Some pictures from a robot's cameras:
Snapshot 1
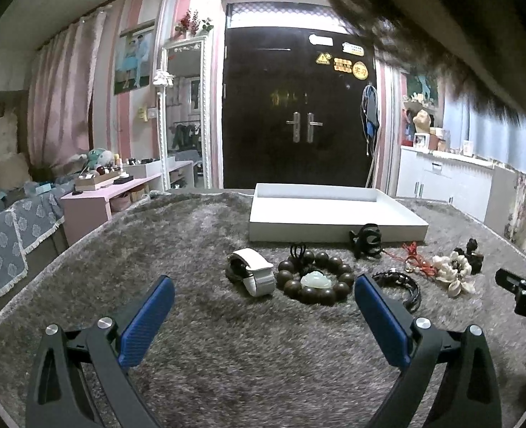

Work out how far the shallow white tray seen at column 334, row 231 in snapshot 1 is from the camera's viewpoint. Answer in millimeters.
330mm
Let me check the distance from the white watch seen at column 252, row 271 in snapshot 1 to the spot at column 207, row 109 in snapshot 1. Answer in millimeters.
1613mm
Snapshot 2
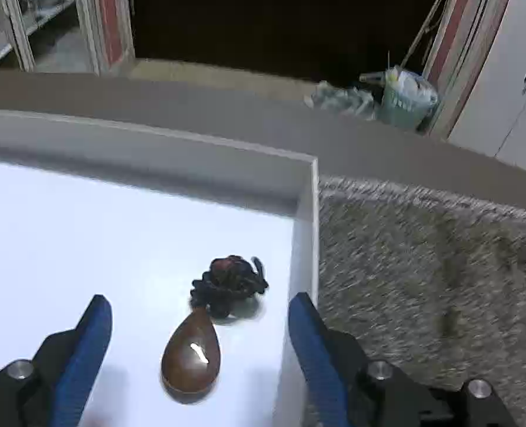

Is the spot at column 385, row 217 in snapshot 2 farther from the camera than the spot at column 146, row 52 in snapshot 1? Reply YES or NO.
NO
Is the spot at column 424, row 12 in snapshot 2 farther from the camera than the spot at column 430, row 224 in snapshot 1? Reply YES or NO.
YES
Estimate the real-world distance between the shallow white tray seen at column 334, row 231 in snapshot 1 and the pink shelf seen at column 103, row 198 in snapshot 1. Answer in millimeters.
1177mm
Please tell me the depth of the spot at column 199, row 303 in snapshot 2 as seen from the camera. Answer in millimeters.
159mm
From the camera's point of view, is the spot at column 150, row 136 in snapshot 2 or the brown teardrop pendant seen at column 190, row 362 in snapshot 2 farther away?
the spot at column 150, row 136 in snapshot 2
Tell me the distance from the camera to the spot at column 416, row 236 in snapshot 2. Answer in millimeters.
212mm
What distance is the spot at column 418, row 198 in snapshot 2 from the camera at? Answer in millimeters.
230mm
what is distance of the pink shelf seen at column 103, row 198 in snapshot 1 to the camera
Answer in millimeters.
970mm
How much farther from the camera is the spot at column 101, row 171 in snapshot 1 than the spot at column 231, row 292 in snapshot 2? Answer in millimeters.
1056mm
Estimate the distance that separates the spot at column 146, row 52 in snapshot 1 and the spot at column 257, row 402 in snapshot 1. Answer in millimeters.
2200mm
